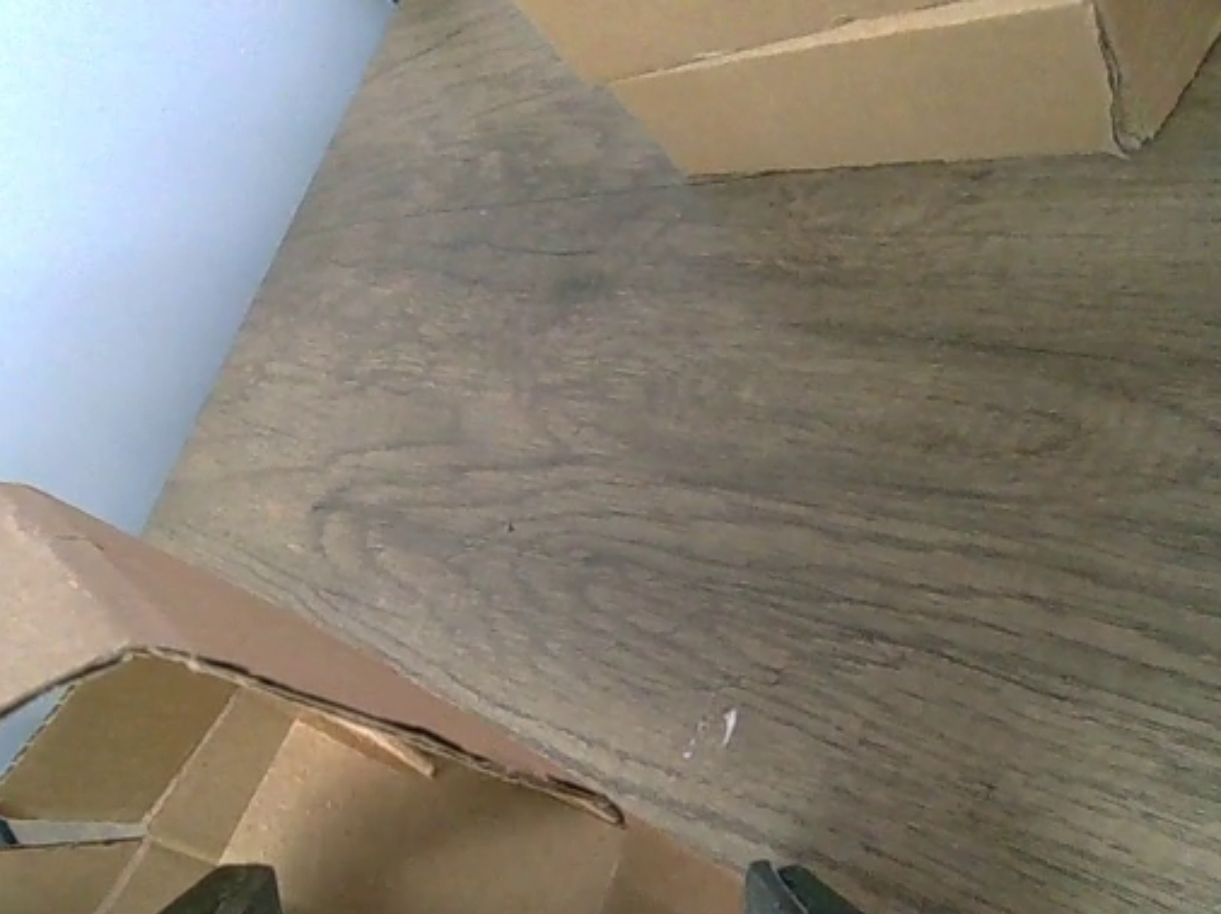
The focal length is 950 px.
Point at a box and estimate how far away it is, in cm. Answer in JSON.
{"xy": [964, 78], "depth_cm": 28.5}
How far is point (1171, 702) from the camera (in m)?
0.227
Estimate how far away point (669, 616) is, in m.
0.338
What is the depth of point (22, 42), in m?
0.618
